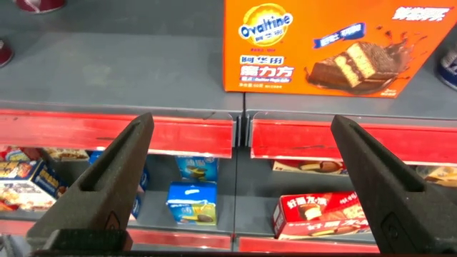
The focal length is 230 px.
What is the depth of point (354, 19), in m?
0.177
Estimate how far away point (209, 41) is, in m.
0.300
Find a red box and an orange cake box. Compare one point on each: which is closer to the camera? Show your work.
Red box: at (311, 215), depth ≈ 45.8 cm
Orange cake box: at (332, 47), depth ≈ 19.6 cm
Comparison: 19.6 < 45.8
Closer: orange cake box
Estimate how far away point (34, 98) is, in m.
0.240
